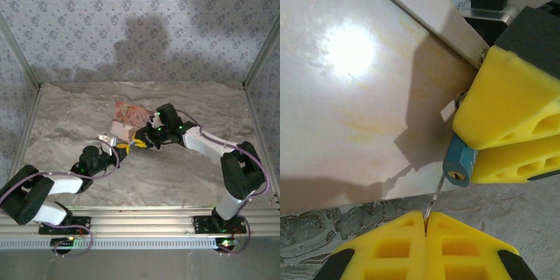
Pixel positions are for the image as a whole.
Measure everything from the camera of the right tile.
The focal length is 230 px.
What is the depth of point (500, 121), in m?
0.08
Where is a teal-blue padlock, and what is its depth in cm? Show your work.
Location: (459, 165)
Opposite edges: (445, 157), (473, 164)
Apparent size = sqrt((473 - 445)**2 + (164 - 157)**2) = 29 px
Real size ~ 1.2 cm
Depth = focal length * real size / apparent size = 230 * 1.2 / 29 = 9.5 cm
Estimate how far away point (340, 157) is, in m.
0.08
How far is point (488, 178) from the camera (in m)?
0.10
